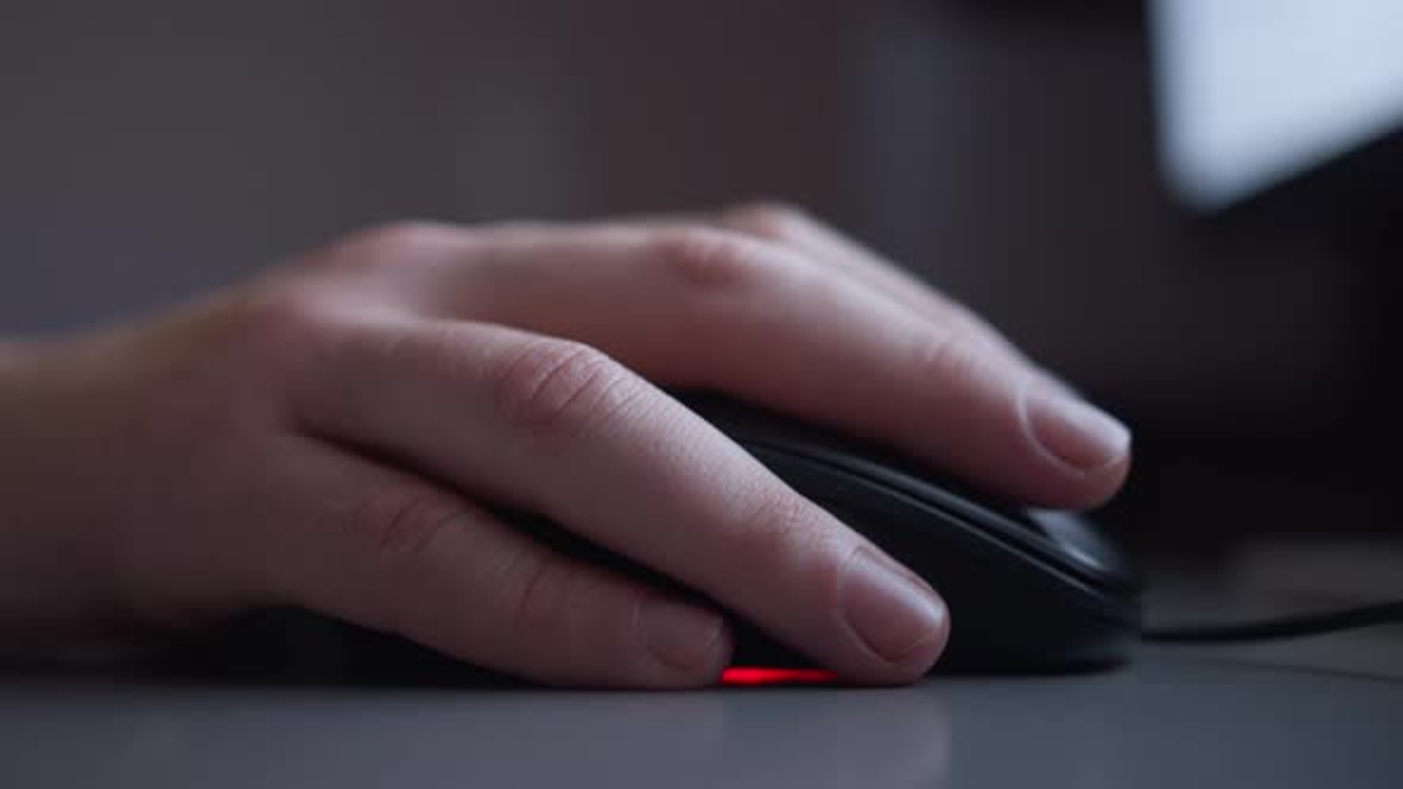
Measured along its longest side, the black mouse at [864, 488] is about 118 mm.
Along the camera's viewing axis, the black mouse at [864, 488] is 254 mm out.
